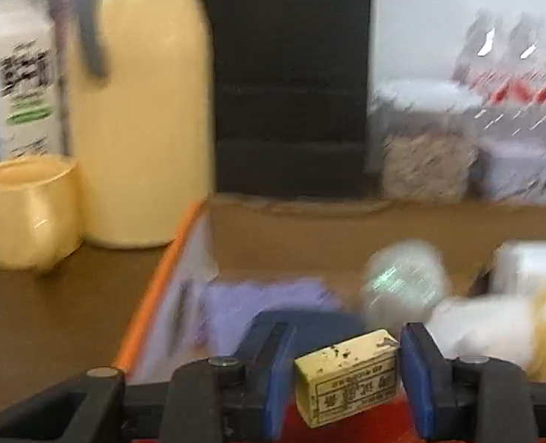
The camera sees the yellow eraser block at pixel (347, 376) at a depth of 0.14 m.
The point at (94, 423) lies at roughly 0.08 m from the camera.
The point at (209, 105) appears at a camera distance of 0.52 m.
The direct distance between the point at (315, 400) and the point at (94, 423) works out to 0.07 m.
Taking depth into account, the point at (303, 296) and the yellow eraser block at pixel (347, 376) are 0.27 m apart.
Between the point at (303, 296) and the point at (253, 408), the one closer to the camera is the point at (253, 408).
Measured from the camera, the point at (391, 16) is 0.66 m away.
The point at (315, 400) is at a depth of 0.14 m.
